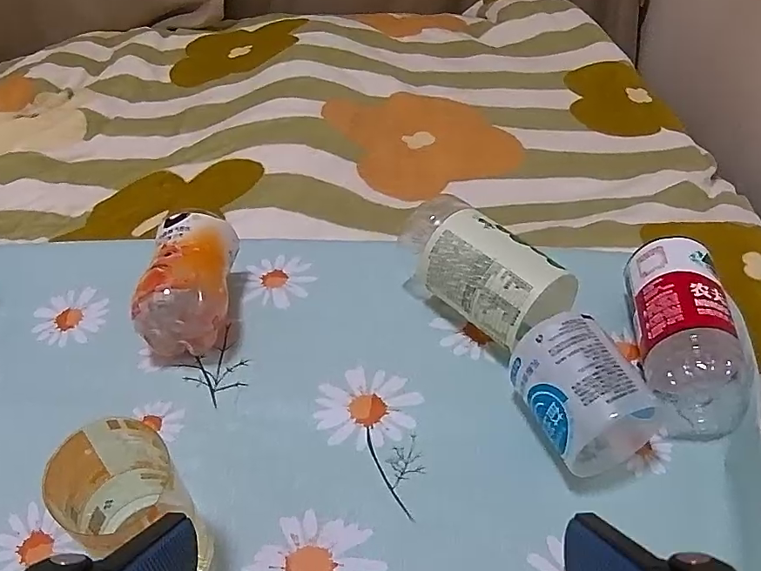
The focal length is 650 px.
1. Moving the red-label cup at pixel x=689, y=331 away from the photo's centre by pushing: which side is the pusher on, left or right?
left
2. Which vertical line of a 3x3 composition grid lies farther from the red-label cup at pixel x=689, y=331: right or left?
left
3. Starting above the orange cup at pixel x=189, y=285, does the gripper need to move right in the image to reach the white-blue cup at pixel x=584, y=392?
yes
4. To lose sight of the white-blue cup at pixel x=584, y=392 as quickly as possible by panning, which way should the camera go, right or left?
left
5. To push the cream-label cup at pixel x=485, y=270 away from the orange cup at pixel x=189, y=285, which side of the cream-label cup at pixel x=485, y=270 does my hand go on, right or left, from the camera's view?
left
